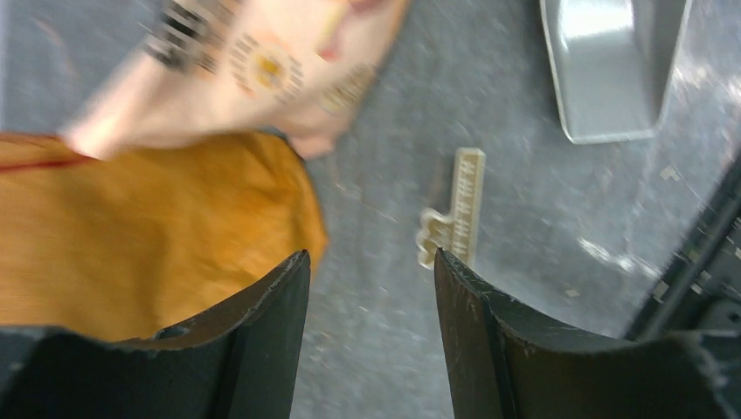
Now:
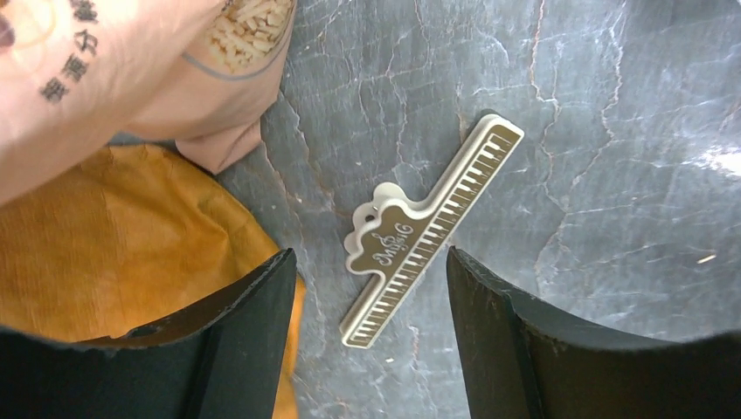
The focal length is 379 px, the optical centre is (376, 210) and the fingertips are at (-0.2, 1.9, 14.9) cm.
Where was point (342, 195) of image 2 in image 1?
[367, 192]
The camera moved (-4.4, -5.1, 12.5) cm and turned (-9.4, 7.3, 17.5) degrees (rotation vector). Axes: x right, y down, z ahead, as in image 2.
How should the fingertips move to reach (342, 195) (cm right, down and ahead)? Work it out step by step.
Same point in image 1: (367, 192)
Lens distortion: small
Corrected for the turn = (367, 192) rotated by (9.4, -7.3, -17.5) degrees = (303, 140)
Disparity in y = 140 - 195 = -55 px
Pixels from centre = 140 - 210 = -70 px
Depth = (focal length * move down - pixels from centre * move ahead) / disparity = (379 * (-5.1) - (-70) * 12.5) / (-55) = (-1932.9 - (-875)) / (-55) = -1057.9 / (-55) = 19.2 cm
Right of the camera = (x - centre x) * depth / focal length = (342 - 376) * 19.2 / 379 = -1.7 cm
Down from the camera = (y - centre y) * depth / focal length = (195 - 210) * 19.2 / 379 = -0.8 cm
From the fingertips = (right, down, depth) - fingertips = (-1.7, -0.8, 19.2) - (-0.2, 1.9, 14.9) = (-1.5, -2.7, 4.3) cm
Between the fingers? no
